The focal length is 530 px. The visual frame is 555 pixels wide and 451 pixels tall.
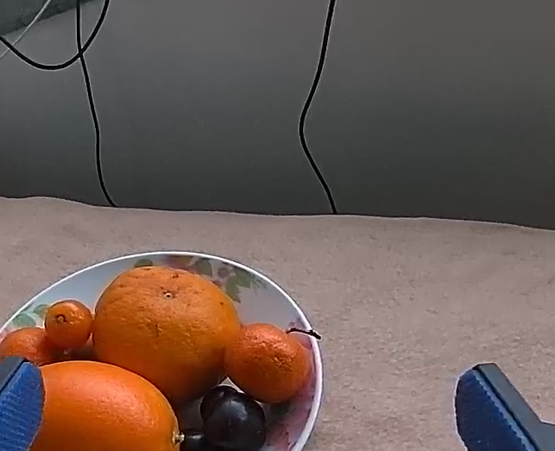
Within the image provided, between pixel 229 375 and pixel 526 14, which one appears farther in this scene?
pixel 526 14

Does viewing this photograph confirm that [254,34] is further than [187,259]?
Yes

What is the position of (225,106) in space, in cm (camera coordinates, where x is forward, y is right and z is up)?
(48.8, -4.8, 11.2)

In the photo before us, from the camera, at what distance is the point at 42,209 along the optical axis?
0.413m

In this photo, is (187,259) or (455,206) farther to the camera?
(455,206)

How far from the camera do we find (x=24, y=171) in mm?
594

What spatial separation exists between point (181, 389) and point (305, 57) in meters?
0.318

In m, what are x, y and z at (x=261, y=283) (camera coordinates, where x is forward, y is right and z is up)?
(0.286, -0.008, -0.031)

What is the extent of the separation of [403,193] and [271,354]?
1.072 ft

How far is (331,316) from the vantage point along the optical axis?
0.305m

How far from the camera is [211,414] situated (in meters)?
0.214

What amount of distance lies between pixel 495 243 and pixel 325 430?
18.2cm

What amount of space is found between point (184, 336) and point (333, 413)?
0.086m

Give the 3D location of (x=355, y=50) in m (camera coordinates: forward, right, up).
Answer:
(0.438, 0.068, 0.150)

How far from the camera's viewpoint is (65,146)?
55.1 cm

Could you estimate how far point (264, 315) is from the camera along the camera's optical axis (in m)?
0.277

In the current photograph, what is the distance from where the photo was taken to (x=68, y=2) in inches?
17.92

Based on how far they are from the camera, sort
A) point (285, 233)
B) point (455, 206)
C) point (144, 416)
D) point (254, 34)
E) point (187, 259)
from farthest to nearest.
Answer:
point (455, 206) → point (254, 34) → point (285, 233) → point (187, 259) → point (144, 416)

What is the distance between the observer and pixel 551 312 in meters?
0.289

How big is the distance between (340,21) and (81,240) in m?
0.276

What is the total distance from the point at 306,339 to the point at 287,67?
0.280 m

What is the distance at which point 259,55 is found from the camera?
0.455 metres

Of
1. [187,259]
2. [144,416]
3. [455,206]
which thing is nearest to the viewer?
[144,416]
